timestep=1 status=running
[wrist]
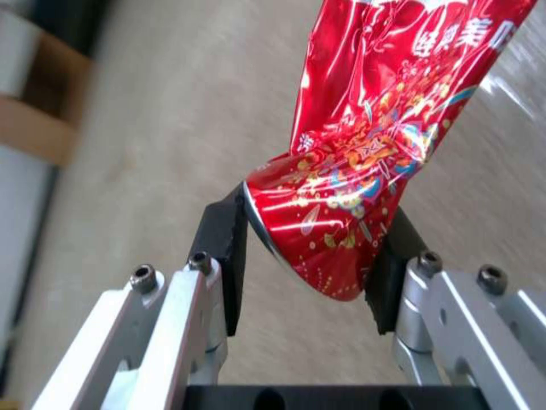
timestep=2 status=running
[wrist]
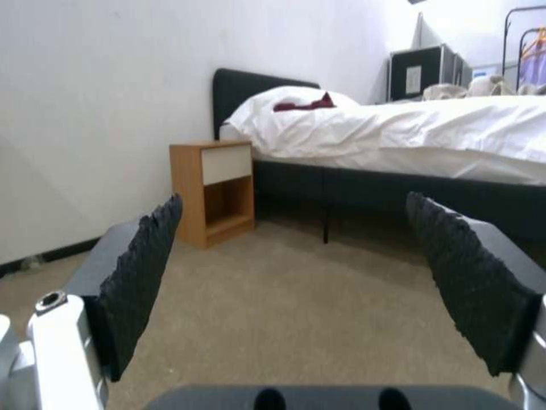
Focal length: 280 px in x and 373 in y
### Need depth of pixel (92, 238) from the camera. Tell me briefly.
About 1.578 meters.

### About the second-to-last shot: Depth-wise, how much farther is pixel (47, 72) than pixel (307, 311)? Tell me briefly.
Depth difference is 1.181 meters.

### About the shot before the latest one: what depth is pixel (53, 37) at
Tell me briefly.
Approximately 1.487 meters.

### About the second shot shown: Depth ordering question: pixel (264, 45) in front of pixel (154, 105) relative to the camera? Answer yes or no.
No.

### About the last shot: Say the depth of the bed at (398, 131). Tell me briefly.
Looks like 1.218 meters.

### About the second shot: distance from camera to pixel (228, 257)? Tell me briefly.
Looks like 1.456 meters.

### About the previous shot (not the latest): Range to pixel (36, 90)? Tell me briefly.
About 1.394 meters from the camera.

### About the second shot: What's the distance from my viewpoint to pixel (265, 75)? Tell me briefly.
Depth: 2.489 meters.

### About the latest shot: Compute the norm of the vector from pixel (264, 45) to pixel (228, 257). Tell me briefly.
~1.646 meters

